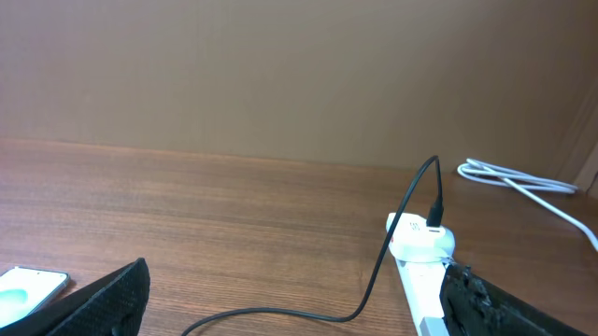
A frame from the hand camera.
Distance from the claw tips to the phone at <32, 286> is estimated at 35 centimeters.
